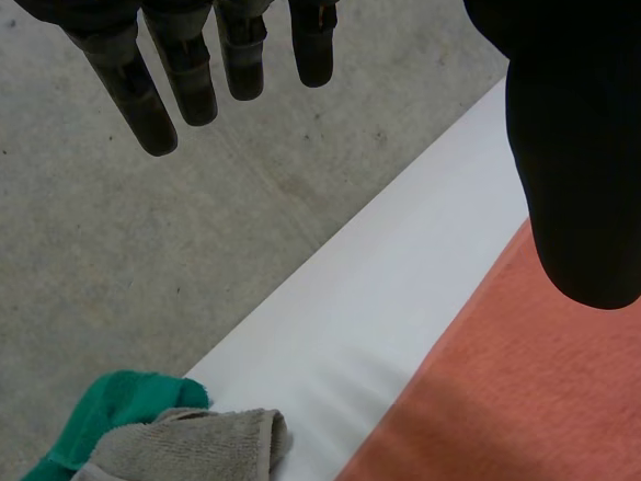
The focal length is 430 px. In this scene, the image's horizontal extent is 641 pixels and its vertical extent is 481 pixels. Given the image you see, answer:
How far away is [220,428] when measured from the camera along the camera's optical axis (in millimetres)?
305

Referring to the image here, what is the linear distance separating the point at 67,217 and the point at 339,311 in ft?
1.27

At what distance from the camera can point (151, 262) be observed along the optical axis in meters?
0.61

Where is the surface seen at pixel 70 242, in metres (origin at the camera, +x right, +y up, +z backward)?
(-0.332, -0.003, -0.574)

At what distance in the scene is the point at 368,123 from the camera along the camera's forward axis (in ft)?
2.45

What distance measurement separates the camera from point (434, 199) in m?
0.55

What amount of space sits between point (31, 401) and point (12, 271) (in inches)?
6.80

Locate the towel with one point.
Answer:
[524,423]

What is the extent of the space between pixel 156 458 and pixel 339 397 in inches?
5.47

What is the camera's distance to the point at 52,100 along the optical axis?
56.4 cm

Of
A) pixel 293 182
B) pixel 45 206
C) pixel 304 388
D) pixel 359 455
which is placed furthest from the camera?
pixel 293 182

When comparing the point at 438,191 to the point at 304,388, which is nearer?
the point at 304,388

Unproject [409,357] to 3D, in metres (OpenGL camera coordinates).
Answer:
(0.068, -0.089, -0.324)

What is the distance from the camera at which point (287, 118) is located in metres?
0.69

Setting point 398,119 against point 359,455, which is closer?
point 359,455

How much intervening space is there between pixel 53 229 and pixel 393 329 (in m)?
0.47

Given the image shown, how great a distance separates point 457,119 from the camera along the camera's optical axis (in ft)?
2.69

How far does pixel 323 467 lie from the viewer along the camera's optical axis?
287 mm
